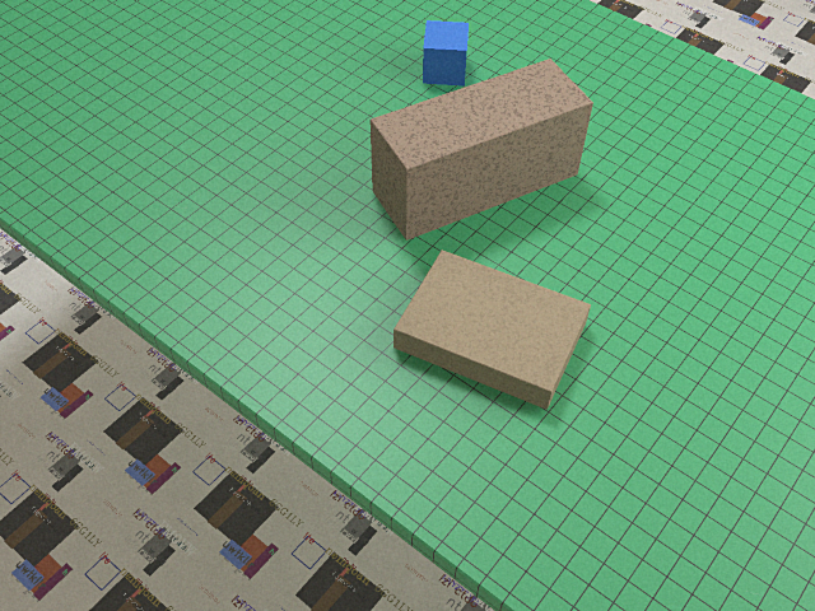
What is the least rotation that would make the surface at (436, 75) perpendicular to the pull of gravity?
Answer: about 90°
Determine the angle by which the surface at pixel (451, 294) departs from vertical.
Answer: about 90°
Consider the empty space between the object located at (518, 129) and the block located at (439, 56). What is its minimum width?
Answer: about 125 mm
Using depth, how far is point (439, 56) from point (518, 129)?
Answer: about 248 mm
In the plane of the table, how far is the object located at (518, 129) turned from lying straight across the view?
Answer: about 27°
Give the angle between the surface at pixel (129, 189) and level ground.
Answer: about 0°
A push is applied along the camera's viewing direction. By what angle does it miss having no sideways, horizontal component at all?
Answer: about 37°
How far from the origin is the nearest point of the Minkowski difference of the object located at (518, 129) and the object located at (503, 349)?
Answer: about 57 mm
